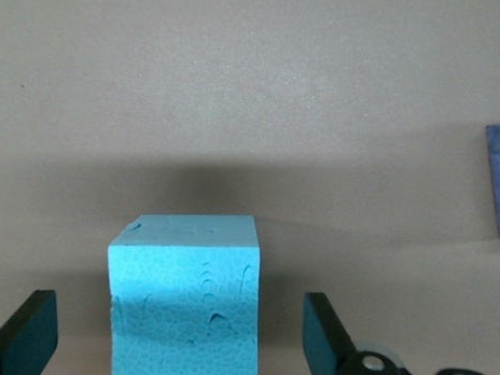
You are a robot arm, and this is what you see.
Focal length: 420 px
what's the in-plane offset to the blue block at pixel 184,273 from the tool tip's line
right 0.001 meters, up 0.013 meters

